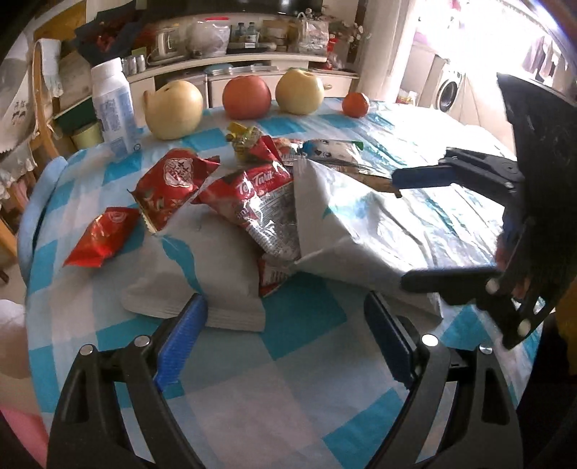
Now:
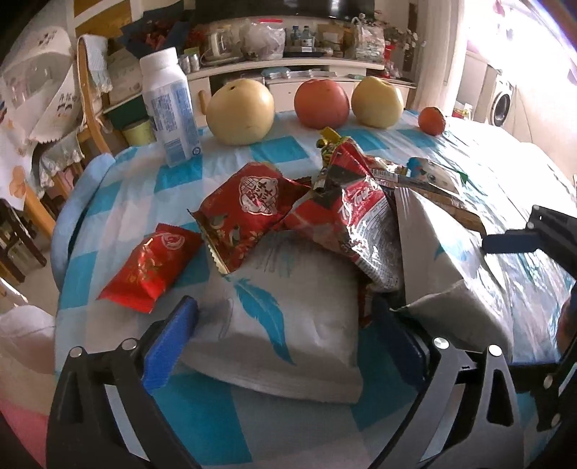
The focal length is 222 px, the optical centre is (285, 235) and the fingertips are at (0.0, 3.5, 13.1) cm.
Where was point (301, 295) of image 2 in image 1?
[211, 244]
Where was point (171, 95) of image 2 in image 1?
[116, 100]
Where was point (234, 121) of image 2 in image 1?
[167, 118]
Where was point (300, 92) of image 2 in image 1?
[227, 89]
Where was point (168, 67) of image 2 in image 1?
[113, 76]
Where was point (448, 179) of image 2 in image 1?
[344, 152]
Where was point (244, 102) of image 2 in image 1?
[175, 102]
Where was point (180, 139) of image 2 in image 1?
[123, 138]
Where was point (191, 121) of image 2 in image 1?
[132, 122]
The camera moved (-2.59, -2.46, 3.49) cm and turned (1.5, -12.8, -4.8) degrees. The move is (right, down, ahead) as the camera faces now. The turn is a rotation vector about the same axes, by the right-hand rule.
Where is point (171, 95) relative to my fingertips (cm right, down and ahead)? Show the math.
Match in image 1: (116, 100)
Lens distortion: too large to triangulate
Depth ≈ 16.5 cm
Right of the camera ≈ -11.2 cm
Down from the camera ≈ -13.8 cm
Offset = (right, down, depth) - fingertips = (-11.2, -13.8, 16.5) - (0.0, 3.5, 13.1) = (-11.2, -17.3, 3.4) cm
Between the fingers? no
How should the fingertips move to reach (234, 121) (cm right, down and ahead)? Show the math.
Match in image 1: (167, 118)
Lens distortion: too large to triangulate
Depth ≈ 21.0 cm
Right of the camera ≈ -5.4 cm
Down from the camera ≈ -12.2 cm
Offset = (right, down, depth) - fingertips = (-5.4, -12.2, 21.0) - (0.0, 3.5, 13.1) = (-5.4, -15.7, 7.9) cm
Between the fingers? no
